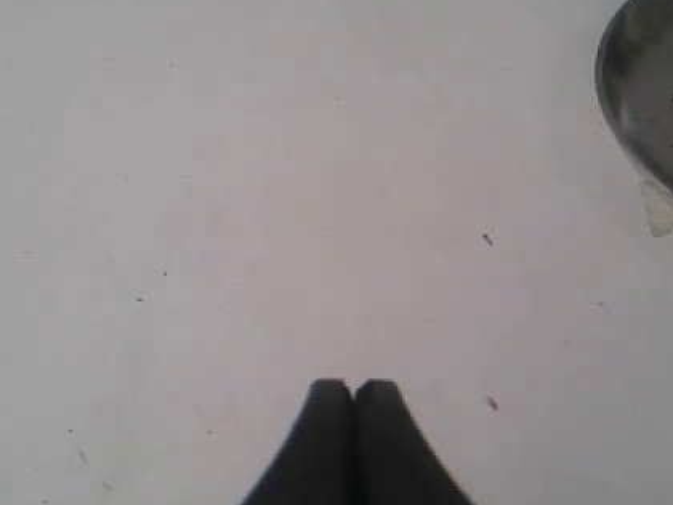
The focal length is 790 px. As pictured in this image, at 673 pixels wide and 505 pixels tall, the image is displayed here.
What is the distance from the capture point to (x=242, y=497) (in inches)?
9.13

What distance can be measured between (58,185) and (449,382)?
210mm

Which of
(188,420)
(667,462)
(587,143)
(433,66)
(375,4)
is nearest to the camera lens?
(667,462)

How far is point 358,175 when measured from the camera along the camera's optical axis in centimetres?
33.5

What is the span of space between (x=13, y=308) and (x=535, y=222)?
202 mm

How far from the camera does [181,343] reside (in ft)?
0.92

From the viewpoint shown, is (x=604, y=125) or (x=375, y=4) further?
(x=375, y=4)

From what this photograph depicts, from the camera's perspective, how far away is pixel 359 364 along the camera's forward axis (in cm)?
26.1

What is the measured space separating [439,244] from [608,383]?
8.2 cm

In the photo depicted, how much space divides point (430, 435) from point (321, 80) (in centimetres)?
21.5

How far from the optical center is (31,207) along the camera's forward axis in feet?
1.16

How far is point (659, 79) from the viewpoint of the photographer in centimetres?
35.1

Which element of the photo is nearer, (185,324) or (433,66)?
(185,324)

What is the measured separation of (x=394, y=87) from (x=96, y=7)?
0.23m

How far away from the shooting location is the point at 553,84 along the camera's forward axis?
1.191 feet

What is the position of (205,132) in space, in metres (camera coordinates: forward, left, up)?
(0.377, 0.063, 0.058)

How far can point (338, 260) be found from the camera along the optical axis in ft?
0.98

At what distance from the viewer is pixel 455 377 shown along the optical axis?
251mm

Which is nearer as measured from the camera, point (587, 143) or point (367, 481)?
point (367, 481)

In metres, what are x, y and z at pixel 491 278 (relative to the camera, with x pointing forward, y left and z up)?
(0.280, -0.055, -0.009)

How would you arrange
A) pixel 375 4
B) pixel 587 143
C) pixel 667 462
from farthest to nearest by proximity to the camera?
pixel 375 4
pixel 587 143
pixel 667 462

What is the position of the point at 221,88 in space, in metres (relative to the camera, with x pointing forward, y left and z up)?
(0.404, 0.059, 0.084)

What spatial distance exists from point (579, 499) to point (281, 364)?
0.10 m
